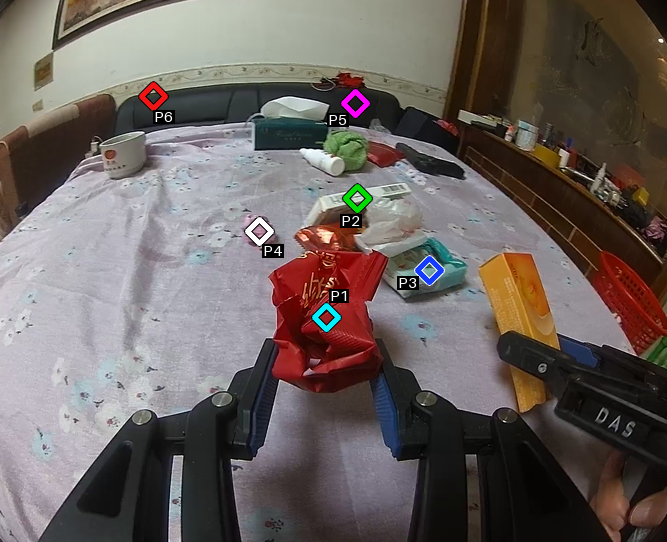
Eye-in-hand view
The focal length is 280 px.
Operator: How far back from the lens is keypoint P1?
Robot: 11.0 centimetres
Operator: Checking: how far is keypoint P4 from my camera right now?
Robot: 23.0 centimetres
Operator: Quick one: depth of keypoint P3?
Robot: 20.9 centimetres
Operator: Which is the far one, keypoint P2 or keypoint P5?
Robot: keypoint P5
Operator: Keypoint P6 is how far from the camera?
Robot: 117.4 centimetres
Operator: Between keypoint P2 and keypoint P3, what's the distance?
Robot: 8.8 centimetres
